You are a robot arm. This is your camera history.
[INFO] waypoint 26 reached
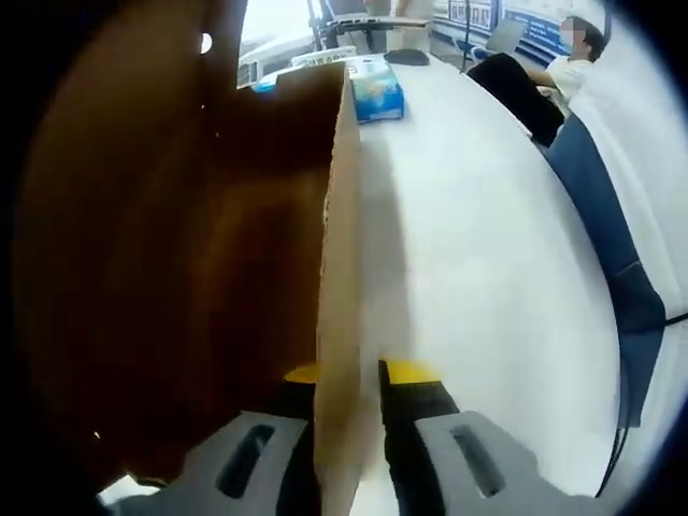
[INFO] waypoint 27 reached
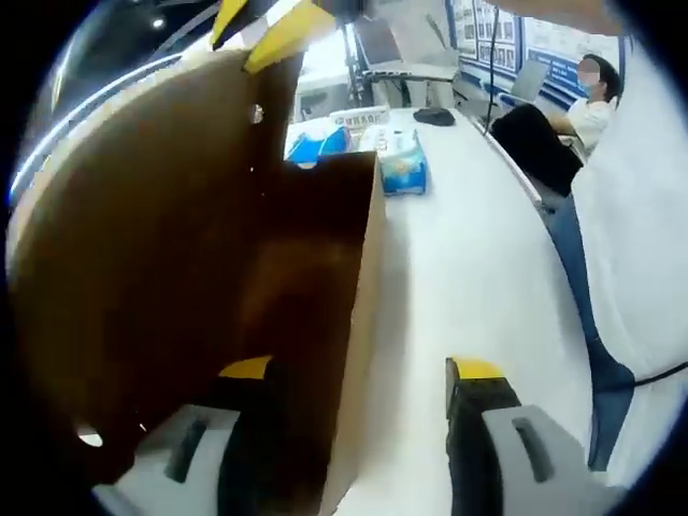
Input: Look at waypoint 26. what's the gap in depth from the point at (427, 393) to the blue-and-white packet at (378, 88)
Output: Approx. 4.7 inches.
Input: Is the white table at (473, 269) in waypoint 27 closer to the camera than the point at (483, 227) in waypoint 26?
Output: Nope.
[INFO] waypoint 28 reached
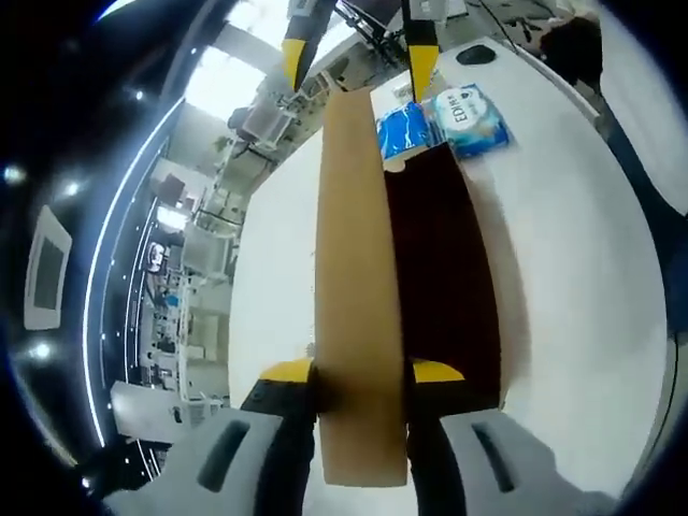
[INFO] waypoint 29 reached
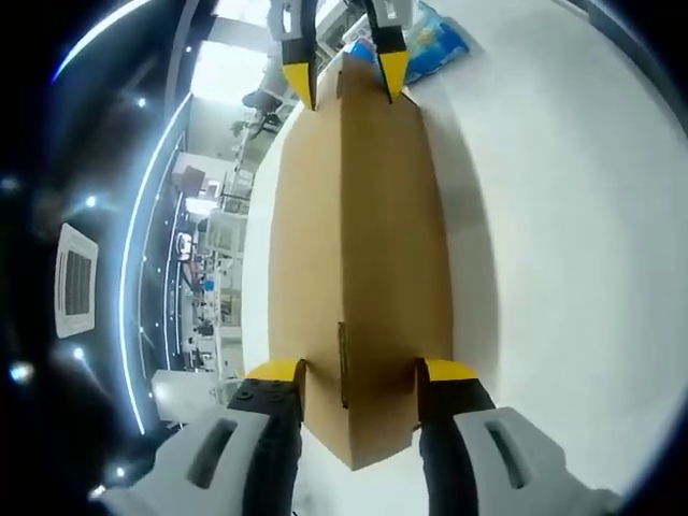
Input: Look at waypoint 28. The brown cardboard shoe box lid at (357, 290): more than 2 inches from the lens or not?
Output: Yep.
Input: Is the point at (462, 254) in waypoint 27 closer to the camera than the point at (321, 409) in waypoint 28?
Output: Nope.
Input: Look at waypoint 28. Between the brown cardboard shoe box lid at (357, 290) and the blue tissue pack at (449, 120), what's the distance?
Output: Approx. 12.0 inches.
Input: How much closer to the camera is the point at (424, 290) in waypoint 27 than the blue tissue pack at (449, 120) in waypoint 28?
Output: 2.3 inches.
